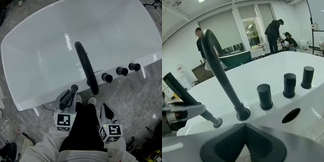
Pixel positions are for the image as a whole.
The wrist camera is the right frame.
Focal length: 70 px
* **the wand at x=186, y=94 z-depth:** 0.17 m
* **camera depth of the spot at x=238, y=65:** 2.64 m
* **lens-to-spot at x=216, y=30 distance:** 2.66 m
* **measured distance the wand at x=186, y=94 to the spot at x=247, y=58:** 2.65 m
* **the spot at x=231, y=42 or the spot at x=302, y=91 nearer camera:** the spot at x=302, y=91
